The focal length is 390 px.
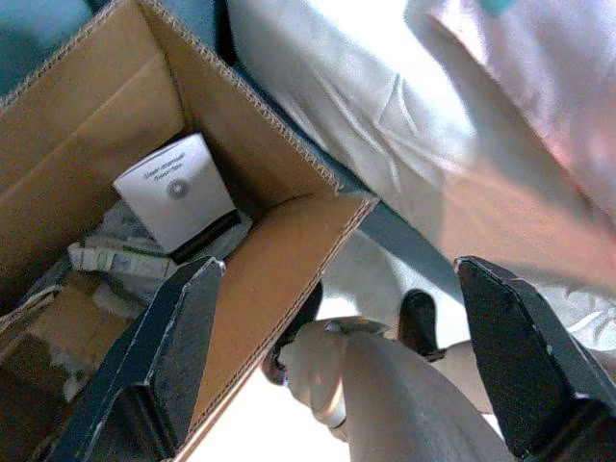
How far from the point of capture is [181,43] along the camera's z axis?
0.953 feet

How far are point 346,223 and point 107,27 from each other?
214 millimetres

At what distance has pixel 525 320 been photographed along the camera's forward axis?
0.077m

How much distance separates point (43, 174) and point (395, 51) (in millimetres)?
309

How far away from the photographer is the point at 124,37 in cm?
28.9

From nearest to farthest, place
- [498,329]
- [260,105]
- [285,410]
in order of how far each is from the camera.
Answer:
1. [498,329]
2. [260,105]
3. [285,410]

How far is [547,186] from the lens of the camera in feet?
0.898

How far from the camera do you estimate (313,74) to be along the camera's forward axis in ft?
1.143

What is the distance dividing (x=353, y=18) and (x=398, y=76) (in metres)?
0.053

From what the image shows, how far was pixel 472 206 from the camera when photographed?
1.129 ft

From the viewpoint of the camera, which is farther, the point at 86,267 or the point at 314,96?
the point at 86,267

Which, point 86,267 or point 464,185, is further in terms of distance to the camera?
point 86,267

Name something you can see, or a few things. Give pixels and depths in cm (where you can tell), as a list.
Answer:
- cardboard box (279,259)
- white leaflet (178,192): 50.1 cm

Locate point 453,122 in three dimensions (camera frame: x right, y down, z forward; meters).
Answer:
(0.105, -0.079, 0.287)

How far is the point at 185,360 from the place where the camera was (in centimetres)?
8.0

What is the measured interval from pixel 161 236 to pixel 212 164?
0.391ft

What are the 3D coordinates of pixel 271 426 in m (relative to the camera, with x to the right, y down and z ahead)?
(-0.065, 0.329, 0.649)

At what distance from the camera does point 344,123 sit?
372 mm
